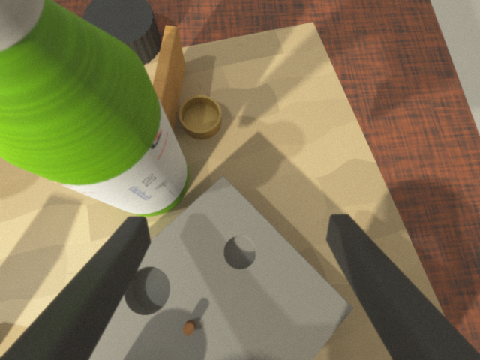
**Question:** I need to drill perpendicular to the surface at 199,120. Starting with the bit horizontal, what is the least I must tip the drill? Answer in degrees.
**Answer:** 90

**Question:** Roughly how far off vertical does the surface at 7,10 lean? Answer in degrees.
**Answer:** 0

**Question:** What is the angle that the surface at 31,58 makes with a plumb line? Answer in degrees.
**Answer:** 28

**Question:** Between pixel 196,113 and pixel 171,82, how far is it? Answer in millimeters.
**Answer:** 33

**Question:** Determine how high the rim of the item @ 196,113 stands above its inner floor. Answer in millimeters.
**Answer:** 10

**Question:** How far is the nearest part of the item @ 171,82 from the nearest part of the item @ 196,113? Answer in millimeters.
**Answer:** 5

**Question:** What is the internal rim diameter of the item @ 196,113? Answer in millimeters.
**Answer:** 30

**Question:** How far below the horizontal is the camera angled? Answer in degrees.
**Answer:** 74

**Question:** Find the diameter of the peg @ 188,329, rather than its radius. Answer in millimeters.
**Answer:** 6

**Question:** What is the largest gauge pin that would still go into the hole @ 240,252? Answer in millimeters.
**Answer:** 21

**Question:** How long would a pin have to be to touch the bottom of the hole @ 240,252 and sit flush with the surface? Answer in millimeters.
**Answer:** 7

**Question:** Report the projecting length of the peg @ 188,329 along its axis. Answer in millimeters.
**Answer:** 8

